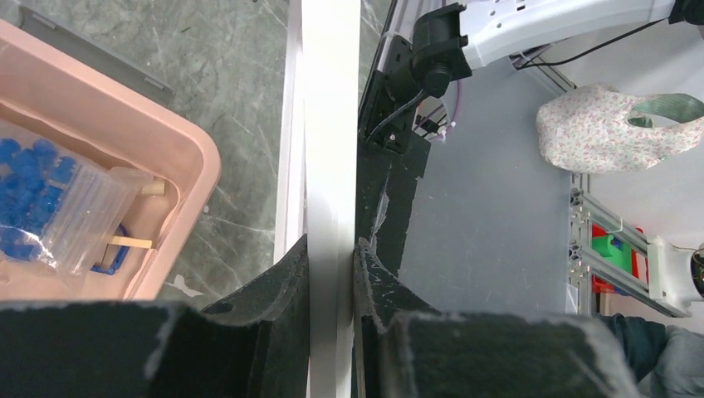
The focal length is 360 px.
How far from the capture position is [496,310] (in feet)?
1.859

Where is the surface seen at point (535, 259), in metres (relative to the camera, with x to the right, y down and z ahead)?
(0.334, 0.104, 0.643)

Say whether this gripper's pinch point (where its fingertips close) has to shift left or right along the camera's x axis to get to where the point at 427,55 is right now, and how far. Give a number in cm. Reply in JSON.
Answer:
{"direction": "right", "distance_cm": 10.0}

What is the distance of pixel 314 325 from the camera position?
0.118m

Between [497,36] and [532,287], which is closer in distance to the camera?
[497,36]

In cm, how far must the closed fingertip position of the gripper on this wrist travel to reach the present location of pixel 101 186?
22.2

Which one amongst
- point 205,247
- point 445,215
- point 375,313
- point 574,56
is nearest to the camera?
point 375,313

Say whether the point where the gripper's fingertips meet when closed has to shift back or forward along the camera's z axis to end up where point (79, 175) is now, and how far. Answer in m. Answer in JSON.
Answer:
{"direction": "forward", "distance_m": 0.115}

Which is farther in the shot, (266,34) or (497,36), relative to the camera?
(266,34)

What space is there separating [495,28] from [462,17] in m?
0.048

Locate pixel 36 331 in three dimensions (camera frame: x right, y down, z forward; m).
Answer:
(-0.029, 0.012, 0.033)

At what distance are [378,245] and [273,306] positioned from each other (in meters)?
0.406

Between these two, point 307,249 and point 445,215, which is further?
point 445,215

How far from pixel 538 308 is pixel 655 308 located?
443 millimetres

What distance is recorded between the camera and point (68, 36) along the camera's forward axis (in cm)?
24.2

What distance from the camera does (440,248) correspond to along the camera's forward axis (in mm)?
535

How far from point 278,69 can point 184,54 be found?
113 millimetres

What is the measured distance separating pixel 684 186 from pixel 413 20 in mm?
1522

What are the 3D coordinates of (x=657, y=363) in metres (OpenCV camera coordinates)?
(0.689, 0.366, 0.799)

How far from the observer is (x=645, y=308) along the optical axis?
881 millimetres

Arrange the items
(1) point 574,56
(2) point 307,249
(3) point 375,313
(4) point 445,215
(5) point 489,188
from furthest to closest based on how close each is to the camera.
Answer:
(1) point 574,56 > (5) point 489,188 > (4) point 445,215 > (2) point 307,249 > (3) point 375,313

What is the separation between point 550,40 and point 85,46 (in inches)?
17.13

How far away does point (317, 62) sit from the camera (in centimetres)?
9.7

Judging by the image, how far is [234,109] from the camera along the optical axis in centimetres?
42.7

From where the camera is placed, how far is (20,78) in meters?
0.250

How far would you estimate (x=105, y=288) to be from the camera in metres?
0.327

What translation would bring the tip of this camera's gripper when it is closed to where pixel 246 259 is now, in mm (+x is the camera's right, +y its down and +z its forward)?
(-109, 48, 247)
